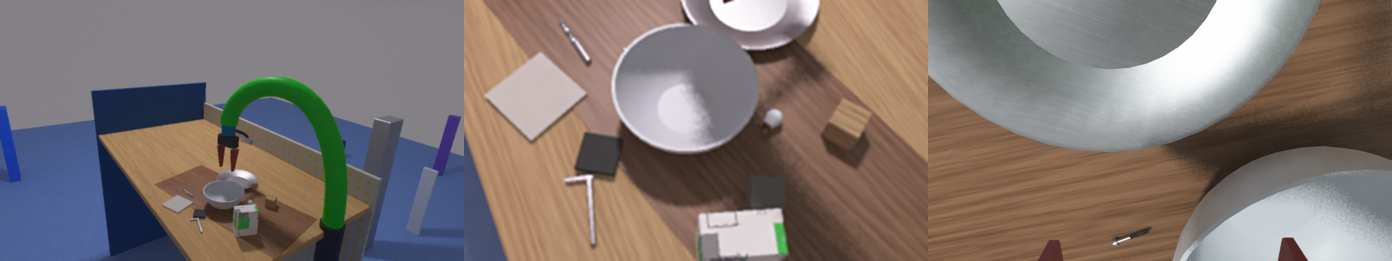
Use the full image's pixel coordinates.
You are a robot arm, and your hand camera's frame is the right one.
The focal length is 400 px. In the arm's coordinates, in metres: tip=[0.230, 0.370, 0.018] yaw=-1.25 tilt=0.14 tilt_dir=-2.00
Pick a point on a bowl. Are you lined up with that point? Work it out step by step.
Bowl: at (1297, 212)
Going straight down, the gripper lands at: (1150, 123)
Offset right in the picture ≈ 0.102 m
Offset up in the picture ≈ -0.090 m
Picture right, in the arm's axes = (cos(yaw), sin(yaw)) = (cos(-1.25), sin(-1.25)) = (0.315, -0.949)
Picture up, in the arm's axes = (-sin(yaw), cos(yaw)) = (0.949, 0.315)
Move = offset right × picture right + offset up × picture up = 0.102 × (0.315, -0.949) + (-0.090) × (0.949, 0.315) = (-0.053, -0.125) m
Target = tip + move = (0.230, 0.370) + (-0.053, -0.125) = (0.177, 0.245) m
Length of the move = √((-0.053)² + (-0.125)²) = 0.136 m
Lined up (within 0.02 m)? 0.136 ≥ 0.02, so no
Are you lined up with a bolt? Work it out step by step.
Bolt: at (1129, 237)
Going straight down, the gripper lands at: (1150, 123)
Offset right in the picture ≈ -0.015 m
Offset up in the picture ≈ -0.100 m
Picture right, in the arm's axes = (cos(yaw), sin(yaw)) = (cos(-1.25), sin(-1.25)) = (0.315, -0.949)
Picture up, in the arm's axes = (-sin(yaw), cos(yaw)) = (0.949, 0.315)
Move = offset right × picture right + offset up × picture up = -0.015 × (0.315, -0.949) + (-0.100) × (0.949, 0.315) = (-0.100, -0.017) m
Target = tip + move = (0.230, 0.370) + (-0.100, -0.017) = (0.130, 0.353) m
Length of the move = √((-0.100)² + (-0.017)²) = 0.101 m
Lined up (within 0.02 m)? 0.101 ≥ 0.02, so no
